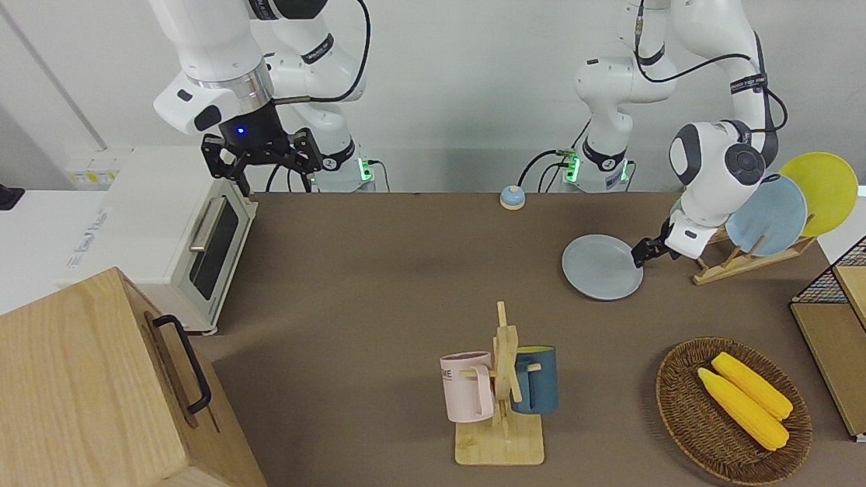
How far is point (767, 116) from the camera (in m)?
0.839
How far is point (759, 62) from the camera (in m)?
0.828
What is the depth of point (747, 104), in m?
0.850
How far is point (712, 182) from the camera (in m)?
0.785
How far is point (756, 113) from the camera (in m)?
0.841
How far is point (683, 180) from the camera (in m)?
0.851
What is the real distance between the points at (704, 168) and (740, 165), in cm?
6.1
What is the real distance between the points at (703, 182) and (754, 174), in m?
0.076
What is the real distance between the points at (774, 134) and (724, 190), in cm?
16.8
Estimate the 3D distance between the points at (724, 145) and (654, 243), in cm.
24.6
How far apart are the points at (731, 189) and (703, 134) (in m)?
0.116
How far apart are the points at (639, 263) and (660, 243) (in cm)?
8.4
